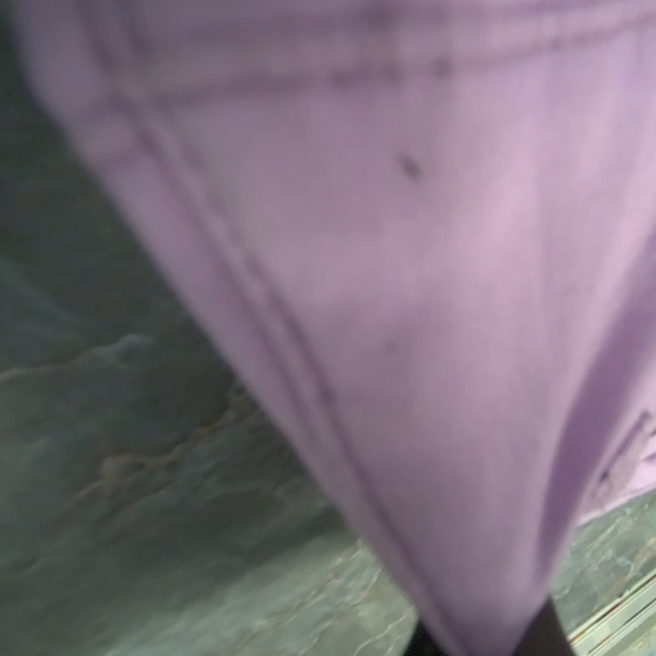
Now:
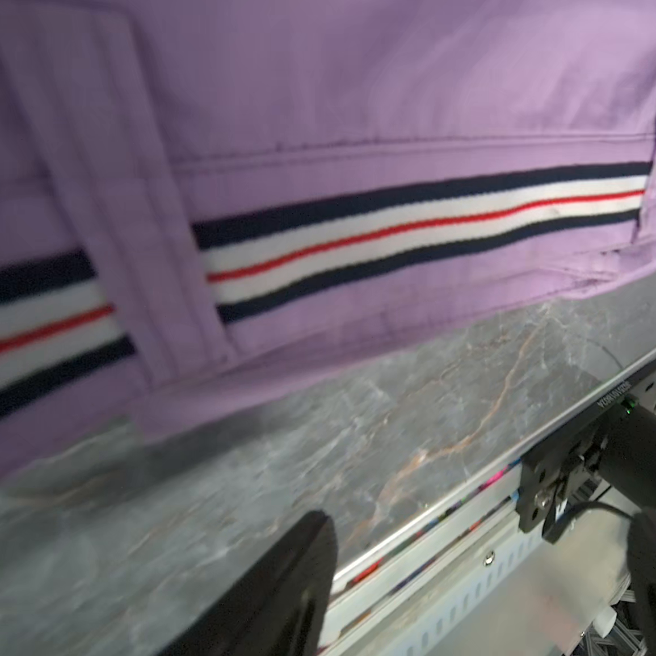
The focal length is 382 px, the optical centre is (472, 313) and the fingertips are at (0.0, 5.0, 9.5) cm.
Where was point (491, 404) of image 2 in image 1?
out of view
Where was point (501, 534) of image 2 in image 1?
out of view
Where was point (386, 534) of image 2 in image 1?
[634, 584]
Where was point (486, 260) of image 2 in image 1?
out of view
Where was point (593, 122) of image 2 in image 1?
out of view
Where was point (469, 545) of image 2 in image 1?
out of view
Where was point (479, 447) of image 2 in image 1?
out of view
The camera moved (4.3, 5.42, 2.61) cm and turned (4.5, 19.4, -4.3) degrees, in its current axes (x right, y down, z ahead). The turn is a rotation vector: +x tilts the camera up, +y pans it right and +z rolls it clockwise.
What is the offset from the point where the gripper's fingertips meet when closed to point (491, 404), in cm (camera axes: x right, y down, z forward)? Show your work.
In image 1: out of view, so can't triangulate
Depth ≈ 18.5 cm
Right of the camera ≈ 0.9 cm
Down from the camera ≈ 4.1 cm
From the fingertips = (right, down, depth) − fingertips = (0.9, 4.1, 18.5) − (0.0, 5.0, 9.5) = (0.9, -0.9, 9.0) cm
Between the fingers? no
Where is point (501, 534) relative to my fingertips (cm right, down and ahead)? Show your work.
In image 1: out of view, so can't triangulate
Depth ≈ 25.3 cm
Right of the camera ≈ 1.9 cm
Down from the camera ≈ 13.7 cm
From the fingertips = (right, down, depth) − fingertips = (1.9, 13.7, 25.3) − (0.0, 5.0, 9.5) = (1.9, 8.7, 15.8) cm
Between the fingers? no
